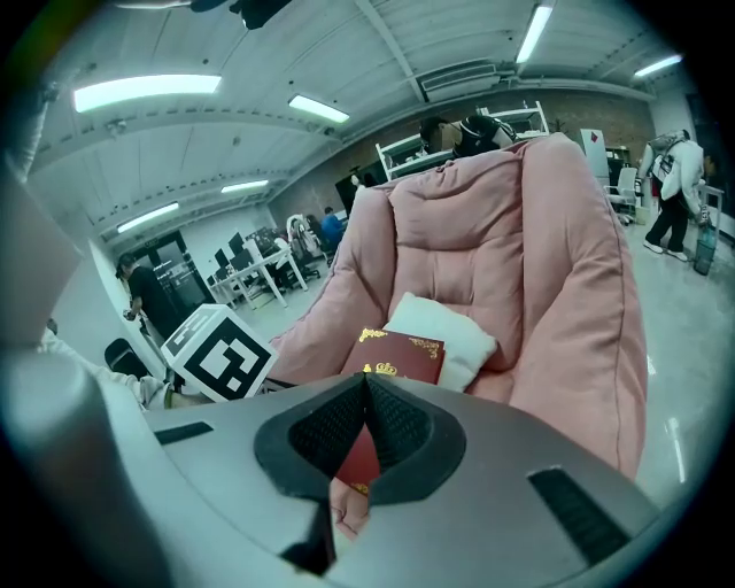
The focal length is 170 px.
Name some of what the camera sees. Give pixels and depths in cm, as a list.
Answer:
- book (402,351): 28.6 cm

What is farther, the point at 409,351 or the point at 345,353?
the point at 345,353

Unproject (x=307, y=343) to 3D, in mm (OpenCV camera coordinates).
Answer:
(-132, 112, 359)

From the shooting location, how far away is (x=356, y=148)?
10.331ft

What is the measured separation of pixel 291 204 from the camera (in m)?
4.39

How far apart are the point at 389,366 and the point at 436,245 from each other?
323 millimetres

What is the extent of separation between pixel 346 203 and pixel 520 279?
151.67 inches

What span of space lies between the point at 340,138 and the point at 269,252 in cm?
297.1

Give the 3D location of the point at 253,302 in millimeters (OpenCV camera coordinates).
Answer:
(-2132, 189, 2896)

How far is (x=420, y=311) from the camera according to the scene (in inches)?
14.98

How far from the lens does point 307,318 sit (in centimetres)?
40.9

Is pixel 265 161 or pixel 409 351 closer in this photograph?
pixel 409 351

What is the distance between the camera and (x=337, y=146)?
3217mm

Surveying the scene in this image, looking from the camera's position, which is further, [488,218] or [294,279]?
[294,279]

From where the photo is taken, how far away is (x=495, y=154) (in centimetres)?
27.9

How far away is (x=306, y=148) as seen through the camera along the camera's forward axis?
10.228 feet

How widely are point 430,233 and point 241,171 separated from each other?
4.57 meters

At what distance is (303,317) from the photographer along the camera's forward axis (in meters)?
0.42
